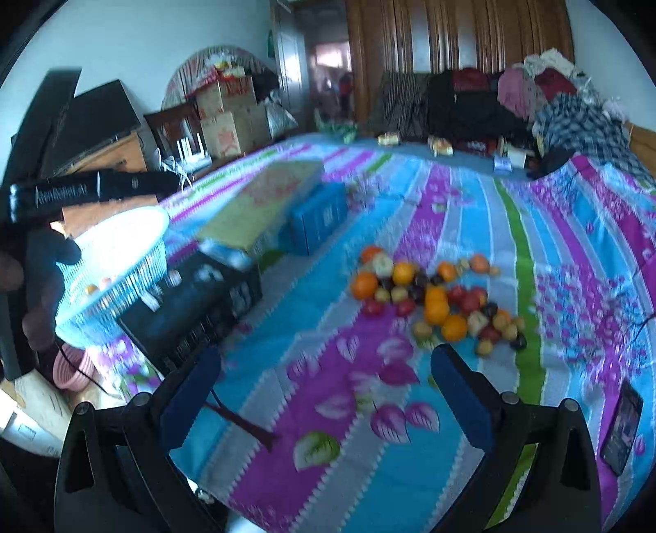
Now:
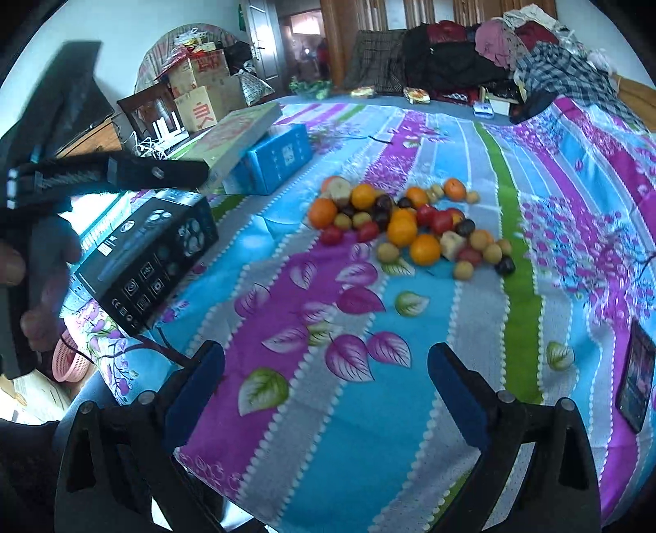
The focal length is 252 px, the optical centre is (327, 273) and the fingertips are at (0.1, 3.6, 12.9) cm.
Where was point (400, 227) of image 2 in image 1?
[435, 308]
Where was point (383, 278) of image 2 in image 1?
[418, 353]
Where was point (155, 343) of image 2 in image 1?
[208, 403]
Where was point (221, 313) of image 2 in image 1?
[273, 377]
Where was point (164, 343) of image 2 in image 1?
[217, 402]
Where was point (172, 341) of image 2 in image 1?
[224, 401]
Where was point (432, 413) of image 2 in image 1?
[454, 466]
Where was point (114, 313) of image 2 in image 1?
[164, 370]
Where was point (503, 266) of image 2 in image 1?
[517, 343]
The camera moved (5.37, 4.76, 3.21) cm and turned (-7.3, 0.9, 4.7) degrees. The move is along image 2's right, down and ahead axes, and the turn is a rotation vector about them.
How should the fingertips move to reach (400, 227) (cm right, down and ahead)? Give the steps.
Same point in image 1: (435, 308)
Lens distortion: too large to triangulate
Depth by eye ≈ 26.9 cm
Right of the camera ≈ 8.1 cm
Down from the camera ≈ -5.1 cm
From the fingertips = (right, down, depth) − fingertips = (8.1, -5.1, 26.9) − (0.1, 3.6, 12.9) = (8.0, -8.7, 14.0) cm
Between the fingers? no
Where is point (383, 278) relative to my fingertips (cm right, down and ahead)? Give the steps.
Same point in image 1: (418, 353)
Lens distortion: too large to triangulate
Depth by eye ≈ 26.6 cm
Right of the camera ≈ 6.1 cm
Down from the camera ≈ 0.6 cm
From the fingertips = (right, down, depth) − fingertips = (6.1, 0.6, 26.6) − (0.1, 3.6, 12.9) = (6.0, -3.0, 13.7) cm
Between the fingers? no
